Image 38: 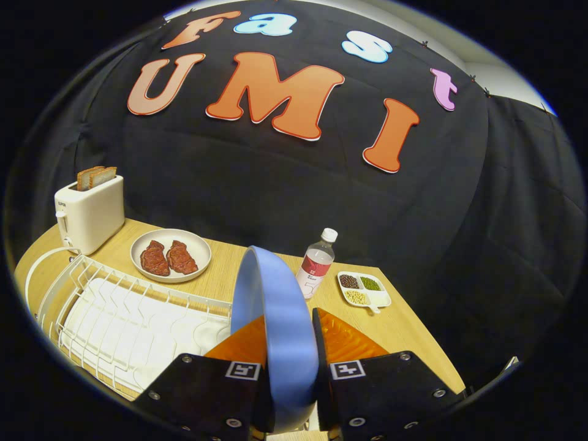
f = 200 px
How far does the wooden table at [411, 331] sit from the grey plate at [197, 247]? 0.586 m
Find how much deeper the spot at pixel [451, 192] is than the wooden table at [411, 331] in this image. 0.261 m
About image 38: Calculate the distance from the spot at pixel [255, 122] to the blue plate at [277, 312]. 0.557 m
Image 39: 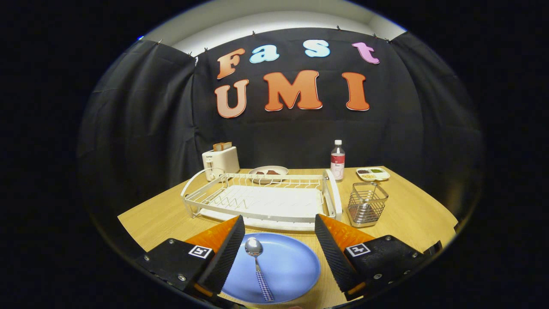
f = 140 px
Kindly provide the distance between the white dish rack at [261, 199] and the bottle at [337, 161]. 0.325 m
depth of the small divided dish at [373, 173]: 0.534 m
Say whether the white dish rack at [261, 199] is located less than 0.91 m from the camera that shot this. yep
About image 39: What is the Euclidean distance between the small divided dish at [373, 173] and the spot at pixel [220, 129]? 1.002 m
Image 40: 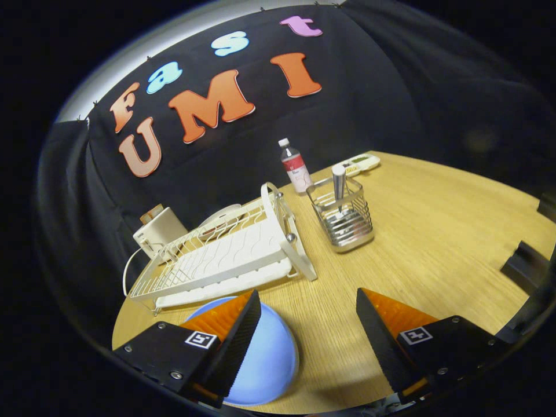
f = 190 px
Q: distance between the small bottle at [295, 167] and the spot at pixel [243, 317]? 0.458 m
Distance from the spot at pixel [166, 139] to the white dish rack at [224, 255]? 0.711 m
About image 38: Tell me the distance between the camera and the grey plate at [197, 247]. 0.456 m
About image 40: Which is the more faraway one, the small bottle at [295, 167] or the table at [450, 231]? the small bottle
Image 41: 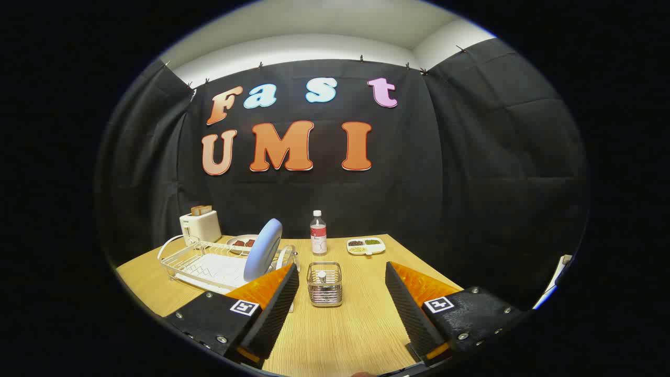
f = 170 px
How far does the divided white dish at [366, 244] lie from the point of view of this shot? 0.638 m
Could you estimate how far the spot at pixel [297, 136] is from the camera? 0.826 m
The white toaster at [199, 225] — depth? 0.524 m
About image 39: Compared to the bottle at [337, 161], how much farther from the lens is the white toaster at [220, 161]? 0.093 m
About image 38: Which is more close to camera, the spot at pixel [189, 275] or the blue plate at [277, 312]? the blue plate at [277, 312]
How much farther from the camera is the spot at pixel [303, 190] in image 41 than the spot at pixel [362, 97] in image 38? 0.361 m
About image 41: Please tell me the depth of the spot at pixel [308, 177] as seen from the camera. 0.845 m
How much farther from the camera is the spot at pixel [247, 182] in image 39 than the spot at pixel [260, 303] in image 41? 0.534 m
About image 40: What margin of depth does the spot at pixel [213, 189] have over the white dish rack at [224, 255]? 0.424 m
